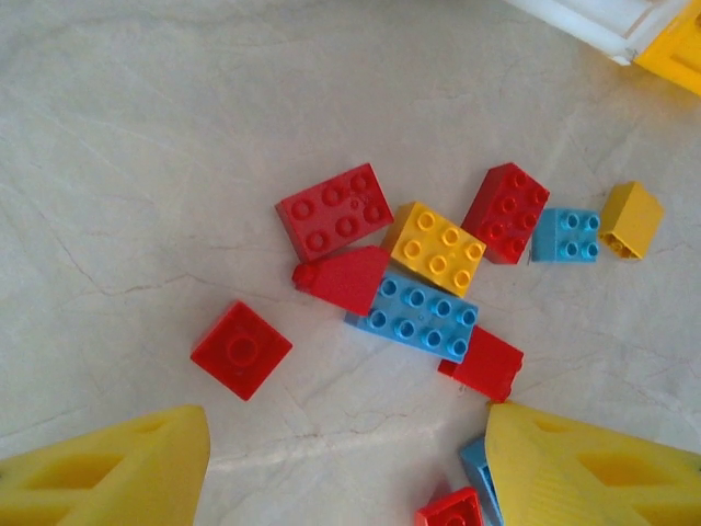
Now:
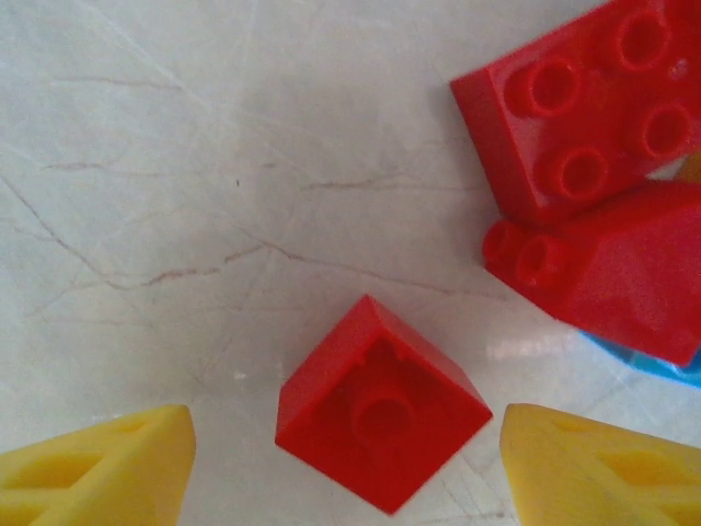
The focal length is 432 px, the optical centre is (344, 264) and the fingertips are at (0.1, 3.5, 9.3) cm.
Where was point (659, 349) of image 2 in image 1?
[353, 307]
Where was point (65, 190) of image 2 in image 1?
[87, 244]
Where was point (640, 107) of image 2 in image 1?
[340, 218]
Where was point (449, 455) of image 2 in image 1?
[272, 368]
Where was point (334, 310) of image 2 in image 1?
[220, 309]
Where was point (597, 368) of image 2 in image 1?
[357, 344]
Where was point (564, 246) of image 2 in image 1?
[313, 267]
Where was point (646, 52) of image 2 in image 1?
[339, 198]
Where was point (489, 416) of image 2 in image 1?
[290, 346]
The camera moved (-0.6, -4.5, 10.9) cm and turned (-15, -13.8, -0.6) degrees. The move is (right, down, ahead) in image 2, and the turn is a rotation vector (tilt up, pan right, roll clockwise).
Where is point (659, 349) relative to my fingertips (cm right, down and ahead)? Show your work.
Match in image 1: (353, 307)
Lens distortion: small
Corrected for the turn = (353, 307) rotated by (15, 13.8, 0.6) degrees = (461, 193)
Disparity in x = 461 − 659 = -198 px
Pixels from centre = 461 − 344 = 117 px
Depth = (focal length × move right − pixels from centre × move ahead) / disparity = (432 × (-0.6) − 117 × 10.9) / (-198) = (-259.2 − 1275.3) / (-198) = -1534.5 / (-198) = 7.8 cm
Right of the camera = (x − centre x) × depth / focal length = (659 − 344) × 7.8 / 432 = 5.7 cm
Down from the camera = (y − centre y) × depth / focal length = (349 − 264) × 7.8 / 432 = 1.5 cm
Offset = (right, down, depth) − fingertips = (5.7, 1.5, 7.8) − (0.1, 3.5, 9.3) = (5.6, -2.0, -1.5) cm
Between the fingers? no
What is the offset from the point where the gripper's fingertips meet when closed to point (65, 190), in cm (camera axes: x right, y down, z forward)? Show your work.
Match in image 1: (87, 244)
Lens distortion: small
Corrected for the turn = (87, 244) rotated by (15, 13.8, 0.6) degrees = (205, 132)
Disparity in x = 205 − 65 = 140 px
Pixels from centre = 205 − 344 = -139 px
Depth = (focal length × move right − pixels from centre × move ahead) / disparity = (432 × (-0.6) − (-139) × 10.9) / 140 = (-259.2 − (-1515.1)) / 140 = 1255.9 / 140 = 9.0 cm
Right of the camera = (x − centre x) × depth / focal length = (65 − 344) × 9.0 / 432 = -5.8 cm
Down from the camera = (y − centre y) × depth / focal length = (190 − 264) × 9.0 / 432 = -1.5 cm
Offset = (right, down, depth) − fingertips = (-5.8, -1.5, 9.0) − (0.1, 3.5, 9.3) = (-5.9, -5.0, -0.3) cm
Between the fingers? no
